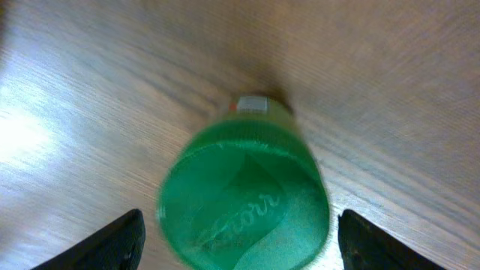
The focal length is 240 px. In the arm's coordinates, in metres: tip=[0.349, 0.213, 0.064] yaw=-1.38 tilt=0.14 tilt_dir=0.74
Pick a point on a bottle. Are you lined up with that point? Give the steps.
Bottle: at (244, 213)
Going straight down, the gripper lands at: (237, 223)
Offset right in the image ~ 0.003 m
Offset up in the image ~ 0.011 m
Image right, in the arm's axes = (cos(yaw), sin(yaw)) = (cos(-1.38), sin(-1.38)) = (0.190, -0.982)
Image up, in the arm's axes = (-sin(yaw), cos(yaw)) = (0.982, 0.190)
Move = offset right * image right + offset up * image up = 0.003 * (0.190, -0.982) + 0.011 * (0.982, 0.190) = (0.011, -0.001) m
Target = tip + move = (0.349, 0.213) + (0.011, -0.001) = (0.360, 0.212) m
Length of the move = sqrt(0.011**2 + (-0.001)**2) = 0.011 m
Lined up (within 0.02 m)? 0.011 < 0.02, so yes
